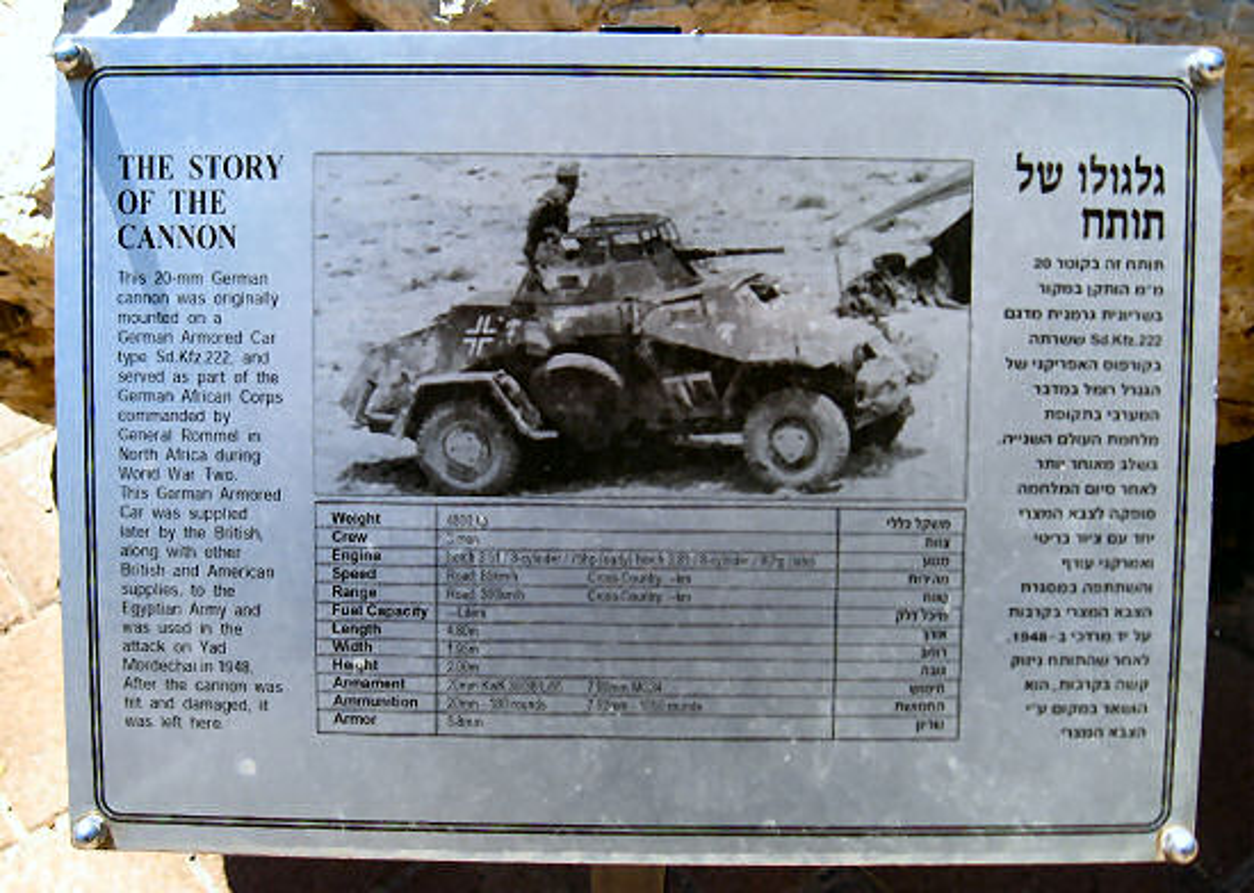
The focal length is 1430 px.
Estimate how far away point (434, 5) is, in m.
0.82
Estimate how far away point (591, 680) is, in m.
0.74
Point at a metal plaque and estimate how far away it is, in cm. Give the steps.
Position in the image: (632, 445)
Opposite edges: (67, 436), (1207, 454)
Span in pixels = sqrt((1207 - 67)^2 + (454 - 436)^2) = 1140 px
Actual span ≈ 59.1 cm
Depth = focal length * actual span / span in pixels = 1430 * 59.1 / 1140 = 74.1 cm
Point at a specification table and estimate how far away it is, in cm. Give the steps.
Position in the image: (639, 620)
Opposite edges: (320, 620), (958, 625)
Span in pixels = sqrt((958 - 320)^2 + (625 - 620)^2) = 638 px
Actual span ≈ 33.2 cm
Depth = focal length * actual span / span in pixels = 1430 * 33.2 / 638 = 74.4 cm
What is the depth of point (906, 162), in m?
0.73
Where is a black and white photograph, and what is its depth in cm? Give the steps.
Position in the image: (641, 326)
Opposite edges: (318, 322), (965, 326)
Span in pixels = sqrt((965 - 318)^2 + (326 - 322)^2) = 647 px
Actual span ≈ 33.4 cm
Depth = focal length * actual span / span in pixels = 1430 * 33.4 / 647 = 73.8 cm
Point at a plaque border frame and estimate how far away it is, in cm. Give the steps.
Position in the image: (664, 71)
Opposite edges: (90, 472), (1184, 436)
Span in pixels = sqrt((1184 - 90)^2 + (472 - 436)^2) = 1095 px
Actual span ≈ 56.3 cm
Depth = focal length * actual span / span in pixels = 1430 * 56.3 / 1095 = 73.5 cm
